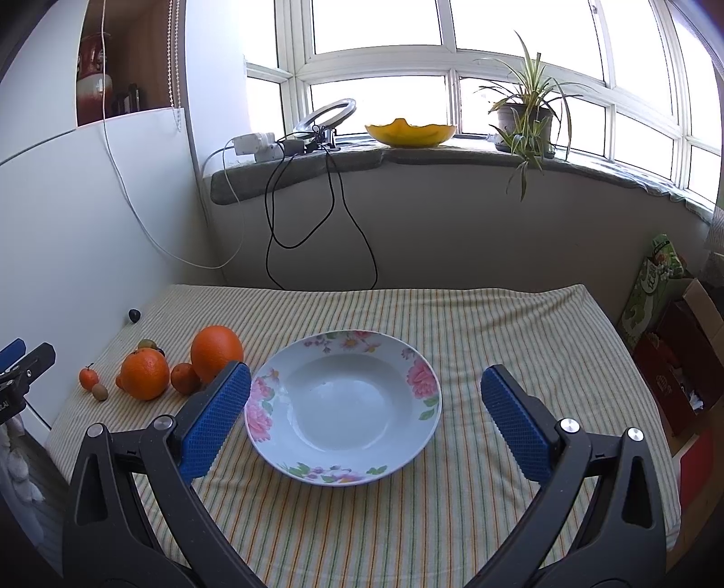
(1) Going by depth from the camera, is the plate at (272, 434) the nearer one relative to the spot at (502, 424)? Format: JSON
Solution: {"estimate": false}
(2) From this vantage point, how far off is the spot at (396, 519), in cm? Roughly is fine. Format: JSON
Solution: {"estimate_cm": 16}
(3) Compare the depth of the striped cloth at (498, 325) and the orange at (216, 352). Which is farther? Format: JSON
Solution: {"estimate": "striped cloth"}
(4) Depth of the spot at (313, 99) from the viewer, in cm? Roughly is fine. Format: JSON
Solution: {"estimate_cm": 110}
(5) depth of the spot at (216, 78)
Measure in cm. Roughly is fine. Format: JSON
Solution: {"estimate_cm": 54}
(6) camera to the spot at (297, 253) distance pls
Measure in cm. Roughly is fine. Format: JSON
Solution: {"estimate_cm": 63}
